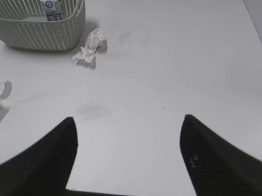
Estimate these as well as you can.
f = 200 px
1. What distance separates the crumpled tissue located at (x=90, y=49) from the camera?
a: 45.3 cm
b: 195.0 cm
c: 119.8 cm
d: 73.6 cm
a
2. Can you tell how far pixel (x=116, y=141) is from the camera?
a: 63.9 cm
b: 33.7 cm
b
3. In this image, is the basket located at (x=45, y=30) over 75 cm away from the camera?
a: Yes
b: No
b
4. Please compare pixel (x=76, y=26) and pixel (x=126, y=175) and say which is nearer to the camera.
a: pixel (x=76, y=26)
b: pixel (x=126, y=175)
b
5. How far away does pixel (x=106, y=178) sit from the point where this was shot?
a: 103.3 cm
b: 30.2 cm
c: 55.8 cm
b
